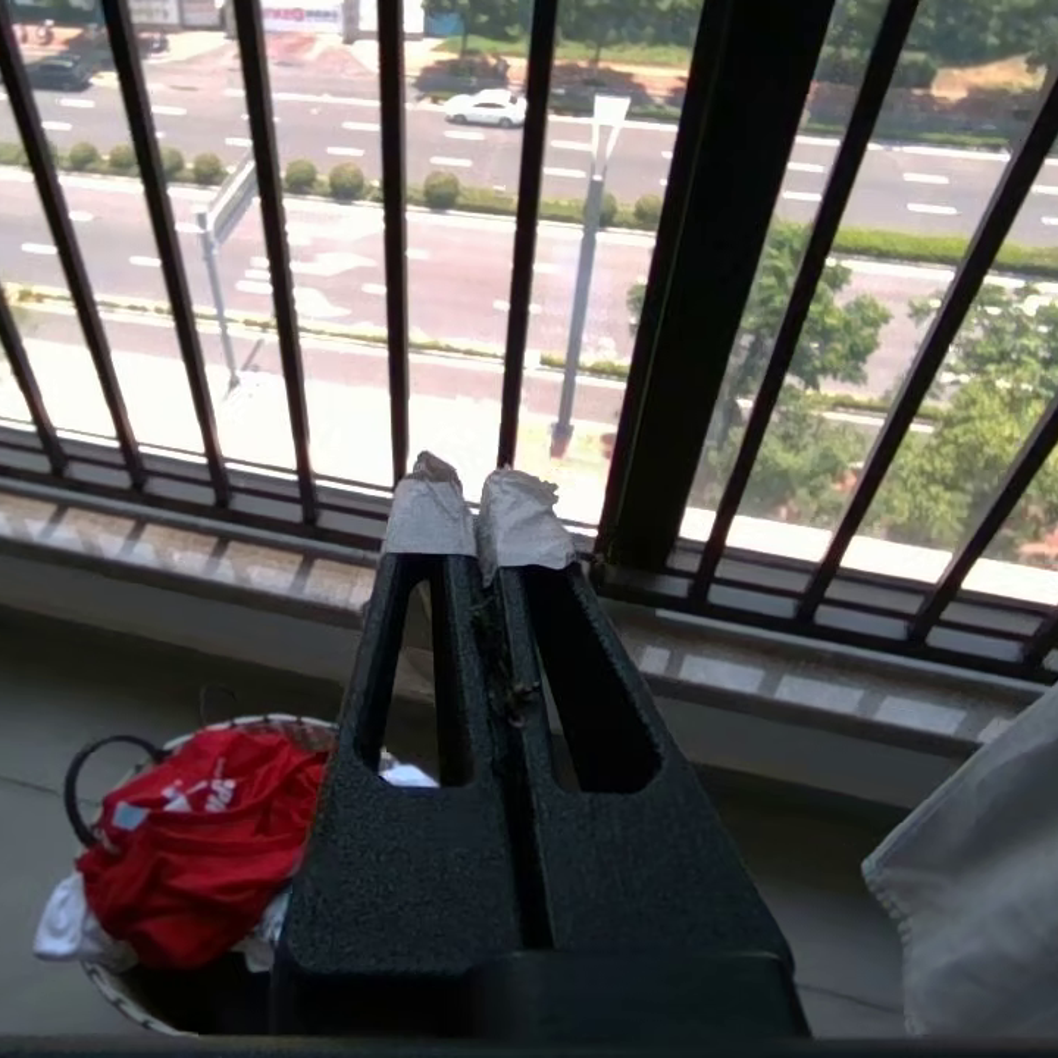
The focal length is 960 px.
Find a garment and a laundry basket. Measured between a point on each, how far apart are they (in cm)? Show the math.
Garment: pixel (193, 857), depth: about 88.8 cm
Laundry basket: pixel (160, 997), depth: about 91.2 cm
Gap across the image: about 14.8 cm
Depth gap = 91.2 - 88.8 = 2.4 cm
Straight-line distance = sqrt(gap across the image^2 + depth gap^2) = sqrt(14.8^2 + 2.4^2) = 15.0 cm
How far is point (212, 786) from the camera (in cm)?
93.5
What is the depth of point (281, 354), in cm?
107.3
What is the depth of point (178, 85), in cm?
87.8
